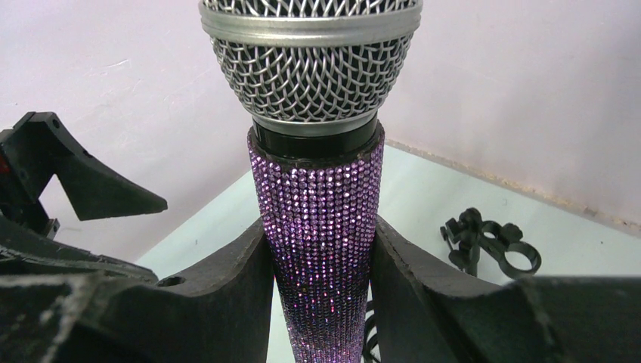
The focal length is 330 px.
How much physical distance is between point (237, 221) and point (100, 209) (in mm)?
395

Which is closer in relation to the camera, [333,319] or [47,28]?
[333,319]

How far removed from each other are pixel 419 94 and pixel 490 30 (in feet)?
0.573

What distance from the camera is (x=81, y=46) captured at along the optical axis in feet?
1.838

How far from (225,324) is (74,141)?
0.289m

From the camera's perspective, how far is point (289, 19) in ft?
0.199

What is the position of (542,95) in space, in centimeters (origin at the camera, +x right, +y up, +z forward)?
(28.9, 11.5, 42.5)

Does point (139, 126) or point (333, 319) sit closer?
point (333, 319)

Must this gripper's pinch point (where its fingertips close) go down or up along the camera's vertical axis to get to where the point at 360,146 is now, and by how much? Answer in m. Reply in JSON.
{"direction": "up", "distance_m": 0.027}

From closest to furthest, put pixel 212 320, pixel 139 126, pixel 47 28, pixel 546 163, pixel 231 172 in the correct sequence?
pixel 212 320
pixel 546 163
pixel 47 28
pixel 139 126
pixel 231 172

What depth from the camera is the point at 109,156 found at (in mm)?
651

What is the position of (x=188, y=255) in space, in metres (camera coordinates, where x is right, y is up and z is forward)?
(-0.275, -0.149, 0.661)

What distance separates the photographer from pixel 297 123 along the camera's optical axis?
0.077 meters

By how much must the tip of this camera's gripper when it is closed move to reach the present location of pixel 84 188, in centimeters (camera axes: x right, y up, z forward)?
(-21.1, 1.2, 13.5)

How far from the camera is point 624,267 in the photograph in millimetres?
404

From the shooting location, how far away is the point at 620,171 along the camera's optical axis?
0.414 m

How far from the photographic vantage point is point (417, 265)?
8.7 centimetres

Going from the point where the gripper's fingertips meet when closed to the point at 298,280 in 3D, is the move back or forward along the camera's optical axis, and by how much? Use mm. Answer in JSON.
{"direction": "back", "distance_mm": 37}

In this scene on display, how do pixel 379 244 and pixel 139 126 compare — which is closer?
pixel 379 244

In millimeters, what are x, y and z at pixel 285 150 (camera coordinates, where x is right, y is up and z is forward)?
(-10, 8, 84)

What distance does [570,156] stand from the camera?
17.77 inches

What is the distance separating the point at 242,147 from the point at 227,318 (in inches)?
31.48

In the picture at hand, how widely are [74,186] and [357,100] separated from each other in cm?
30.7

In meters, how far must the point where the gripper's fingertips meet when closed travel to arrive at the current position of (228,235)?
0.561

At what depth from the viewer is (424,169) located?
62.8 cm

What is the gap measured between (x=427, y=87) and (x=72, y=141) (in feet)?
1.649

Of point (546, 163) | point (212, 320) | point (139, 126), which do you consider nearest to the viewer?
point (212, 320)
